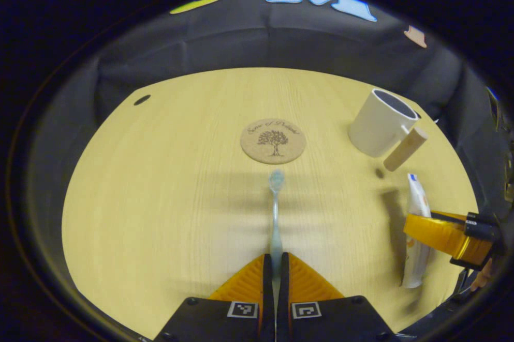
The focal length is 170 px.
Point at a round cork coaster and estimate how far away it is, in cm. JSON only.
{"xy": [273, 140], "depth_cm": 22.8}
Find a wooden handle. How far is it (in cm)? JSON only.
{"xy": [411, 146], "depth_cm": 14.3}
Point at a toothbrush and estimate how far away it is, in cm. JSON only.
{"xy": [277, 174], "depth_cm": 19.4}
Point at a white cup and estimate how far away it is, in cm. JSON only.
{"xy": [385, 119], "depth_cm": 16.9}
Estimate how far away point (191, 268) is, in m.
0.140
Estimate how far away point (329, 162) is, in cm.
22.0
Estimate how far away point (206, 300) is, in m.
0.064
